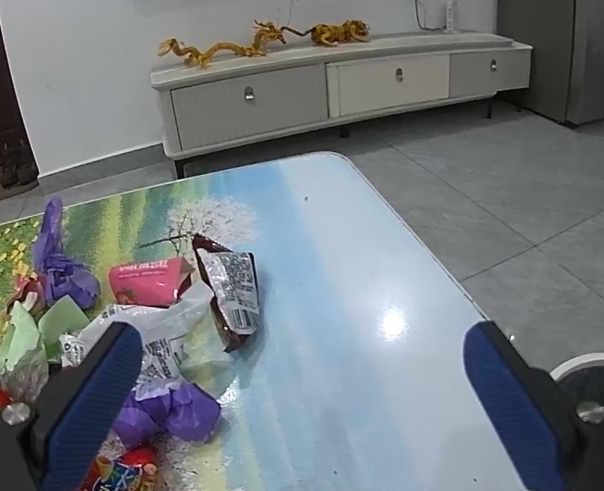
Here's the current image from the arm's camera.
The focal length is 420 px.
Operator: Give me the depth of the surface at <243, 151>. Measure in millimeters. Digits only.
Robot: 1700
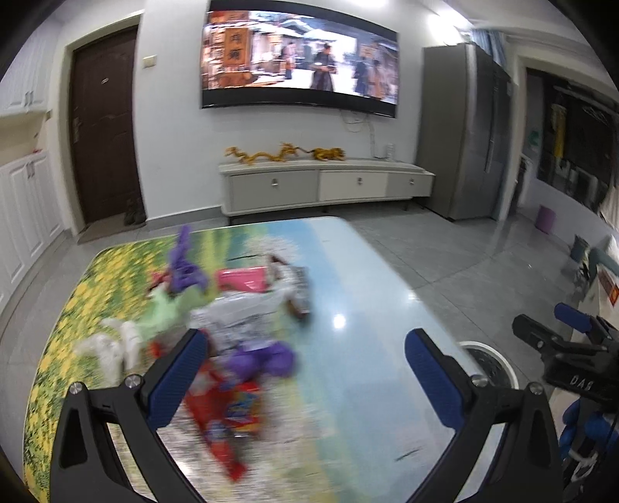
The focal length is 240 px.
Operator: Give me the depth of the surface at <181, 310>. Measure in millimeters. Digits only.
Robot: 237
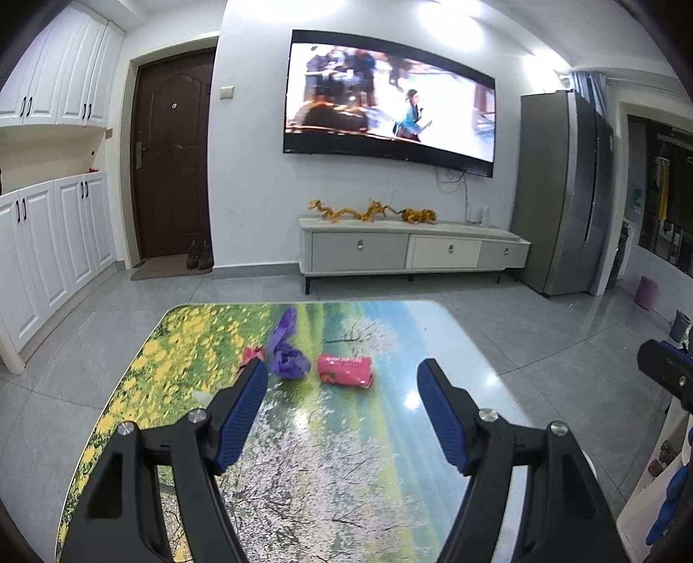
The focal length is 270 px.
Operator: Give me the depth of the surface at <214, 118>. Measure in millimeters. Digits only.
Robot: 1252
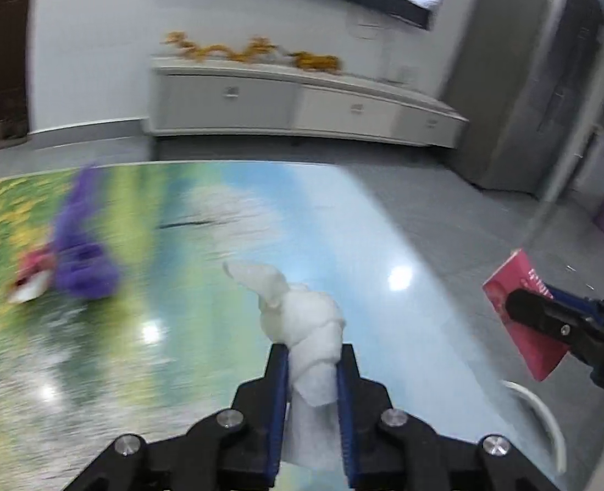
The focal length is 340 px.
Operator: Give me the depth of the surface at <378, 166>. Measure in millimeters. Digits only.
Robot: 1770
